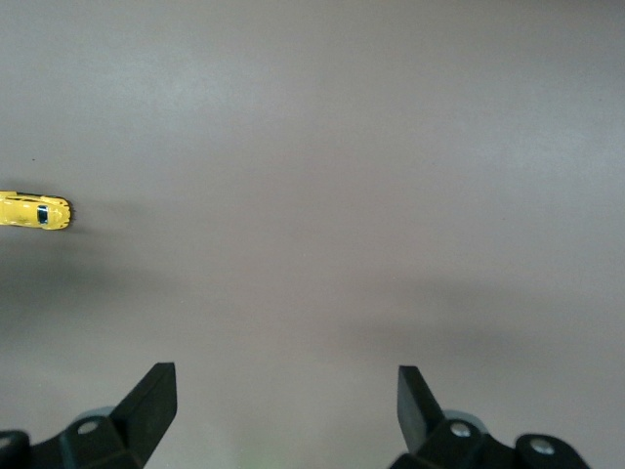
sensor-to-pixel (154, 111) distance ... 0.514 m
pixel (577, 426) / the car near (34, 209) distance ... 0.873 m
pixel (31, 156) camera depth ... 0.528 m
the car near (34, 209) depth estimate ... 0.519 m
